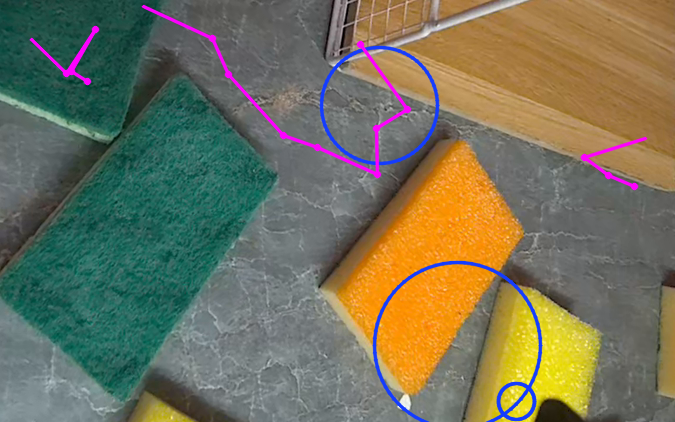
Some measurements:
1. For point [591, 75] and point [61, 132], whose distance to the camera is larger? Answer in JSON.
{"estimate": "point [591, 75]"}
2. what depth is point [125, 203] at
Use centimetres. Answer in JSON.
{"estimate_cm": 24.6}
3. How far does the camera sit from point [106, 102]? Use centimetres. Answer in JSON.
{"estimate_cm": 23.6}
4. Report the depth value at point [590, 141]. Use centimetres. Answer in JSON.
{"estimate_cm": 42.1}
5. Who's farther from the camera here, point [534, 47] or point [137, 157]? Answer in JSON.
{"estimate": "point [534, 47]"}
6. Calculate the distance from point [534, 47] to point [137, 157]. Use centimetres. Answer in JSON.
{"estimate_cm": 27.0}
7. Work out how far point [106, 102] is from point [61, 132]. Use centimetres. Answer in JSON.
{"estimate_cm": 2.9}
